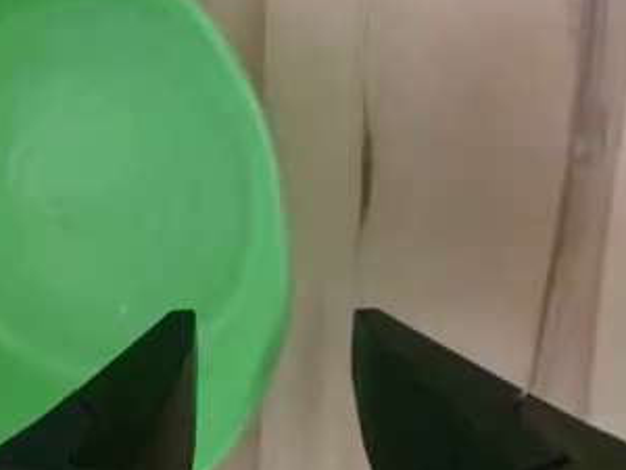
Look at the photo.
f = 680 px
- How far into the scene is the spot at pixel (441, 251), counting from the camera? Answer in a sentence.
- The camera is 14.5 cm from the spot at pixel (441, 251).
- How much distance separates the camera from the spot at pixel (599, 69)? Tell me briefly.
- 13.3 cm, roughly.
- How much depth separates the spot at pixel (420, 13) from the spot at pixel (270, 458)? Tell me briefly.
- 2.7 cm more distance.
